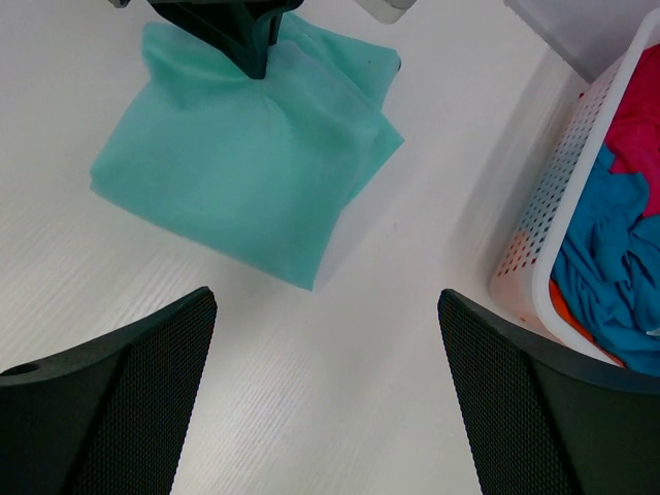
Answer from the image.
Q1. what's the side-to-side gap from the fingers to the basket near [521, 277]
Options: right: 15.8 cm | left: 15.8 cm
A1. right: 15.8 cm

